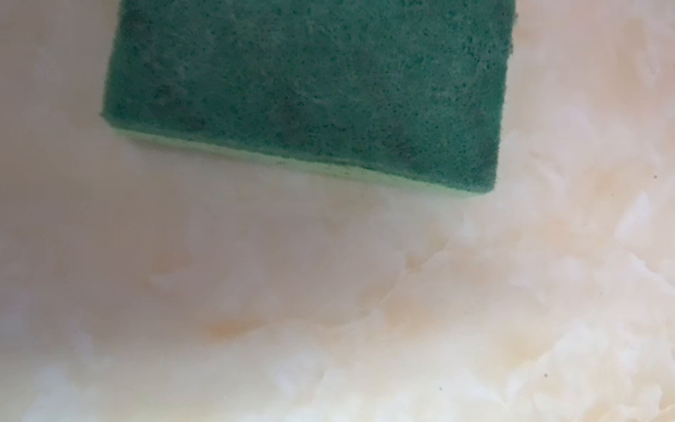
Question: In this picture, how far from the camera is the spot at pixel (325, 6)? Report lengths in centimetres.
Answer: 15.6 centimetres.

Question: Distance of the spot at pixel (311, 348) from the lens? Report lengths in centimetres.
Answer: 17.2 centimetres.

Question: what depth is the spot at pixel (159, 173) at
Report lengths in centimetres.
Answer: 16.8 centimetres.

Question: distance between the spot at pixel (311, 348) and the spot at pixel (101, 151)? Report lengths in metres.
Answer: 0.083 metres.

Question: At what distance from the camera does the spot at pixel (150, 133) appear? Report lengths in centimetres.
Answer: 15.1 centimetres.

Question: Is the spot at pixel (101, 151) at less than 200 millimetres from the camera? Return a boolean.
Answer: True

